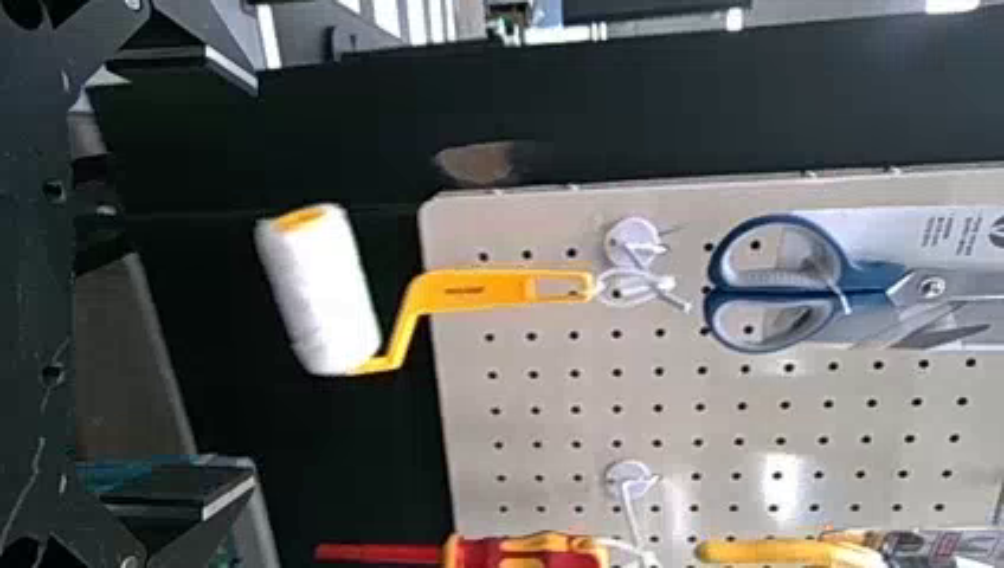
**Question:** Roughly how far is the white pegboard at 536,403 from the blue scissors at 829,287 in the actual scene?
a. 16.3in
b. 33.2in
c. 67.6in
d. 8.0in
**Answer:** d

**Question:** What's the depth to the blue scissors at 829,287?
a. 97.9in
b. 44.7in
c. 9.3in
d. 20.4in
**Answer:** c

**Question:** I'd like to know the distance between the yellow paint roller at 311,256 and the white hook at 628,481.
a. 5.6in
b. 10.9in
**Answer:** b

